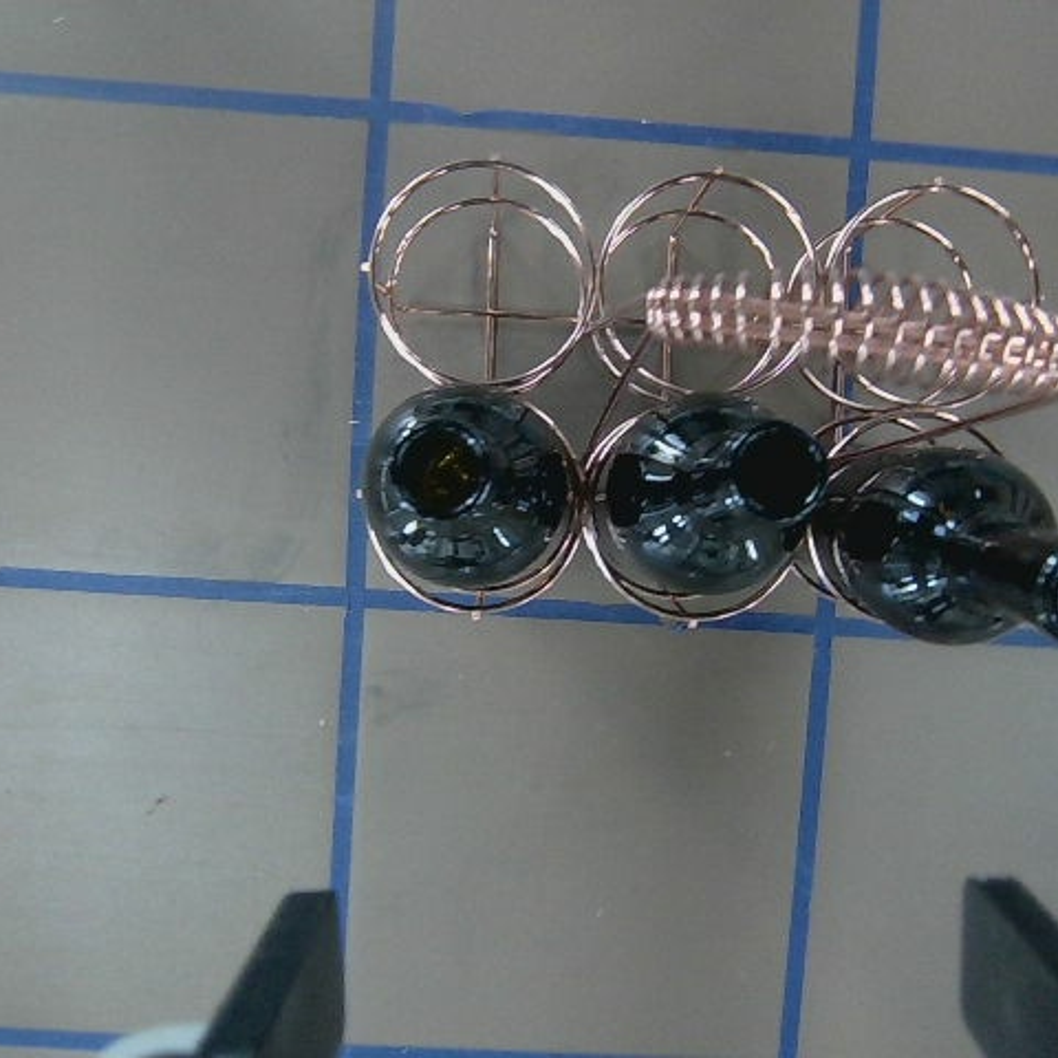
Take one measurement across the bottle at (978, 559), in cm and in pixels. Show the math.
Real size ≈ 6.5 cm
Edges: (977, 640), (980, 453)
Size in the image = √((980 − 977)² + (640 − 453)²) = 187 px
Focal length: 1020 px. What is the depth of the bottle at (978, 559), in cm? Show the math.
Depth = focal length × real size / size in the image = 1020 × 6.5 / 187 = 35.5 cm
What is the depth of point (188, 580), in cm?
50.6
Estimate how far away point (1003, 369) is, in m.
0.187
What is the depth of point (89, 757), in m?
0.511
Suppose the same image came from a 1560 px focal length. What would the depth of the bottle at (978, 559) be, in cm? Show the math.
Depth = focal length × real size / size in the image = 1560 × 6.5 / 187 = 54.2 cm
